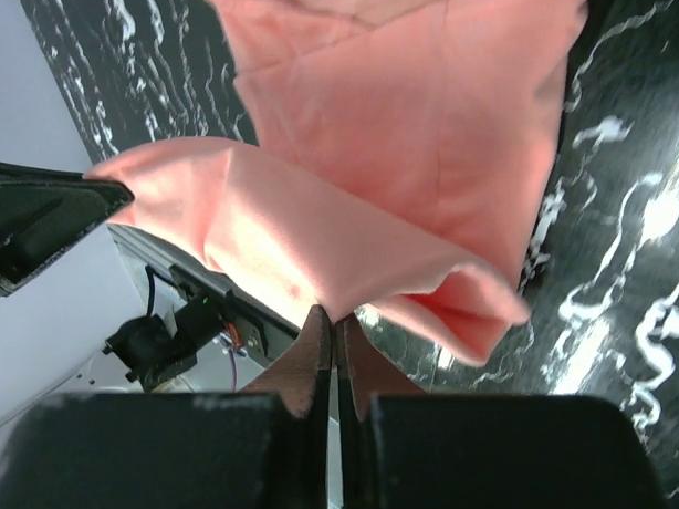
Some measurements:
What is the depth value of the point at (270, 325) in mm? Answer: 548 mm
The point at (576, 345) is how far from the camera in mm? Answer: 269 mm
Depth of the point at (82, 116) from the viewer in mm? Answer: 579 mm
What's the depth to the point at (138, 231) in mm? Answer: 684 mm
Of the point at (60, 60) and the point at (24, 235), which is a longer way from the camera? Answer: the point at (60, 60)
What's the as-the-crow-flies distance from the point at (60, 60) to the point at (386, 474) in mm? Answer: 656 mm
